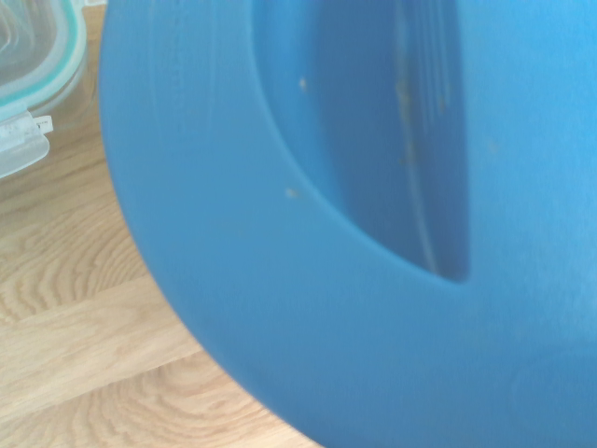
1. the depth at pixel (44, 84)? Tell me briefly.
The camera is separated from pixel (44, 84) by 27.3 cm.
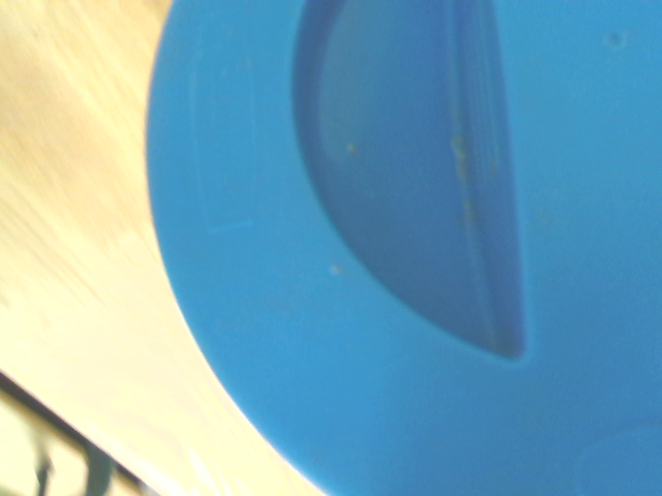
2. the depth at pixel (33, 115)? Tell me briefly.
The camera is separated from pixel (33, 115) by 32.1 cm.
